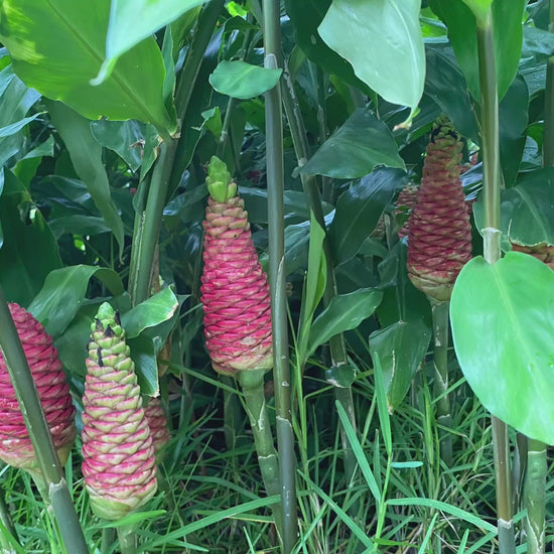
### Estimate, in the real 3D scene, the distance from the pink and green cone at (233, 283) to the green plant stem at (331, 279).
Roughly 24.2 cm.

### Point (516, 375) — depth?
Roughly 87.4 cm.

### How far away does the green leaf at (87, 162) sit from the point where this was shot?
Roughly 117.9 cm.

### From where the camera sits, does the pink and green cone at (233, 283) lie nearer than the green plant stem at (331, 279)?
Yes.

